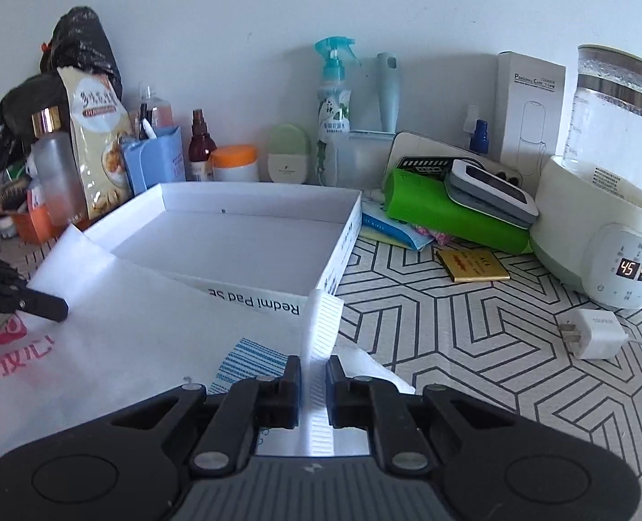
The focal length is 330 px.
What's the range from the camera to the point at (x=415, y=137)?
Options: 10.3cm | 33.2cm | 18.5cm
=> 33.2cm
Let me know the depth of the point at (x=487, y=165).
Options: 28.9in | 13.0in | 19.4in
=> 13.0in
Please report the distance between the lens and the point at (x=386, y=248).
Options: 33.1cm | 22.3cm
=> 33.1cm
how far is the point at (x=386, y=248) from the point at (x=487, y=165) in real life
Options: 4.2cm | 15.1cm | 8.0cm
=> 15.1cm
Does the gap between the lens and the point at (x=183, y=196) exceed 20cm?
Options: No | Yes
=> Yes
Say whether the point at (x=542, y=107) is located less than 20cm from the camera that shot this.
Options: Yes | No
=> No
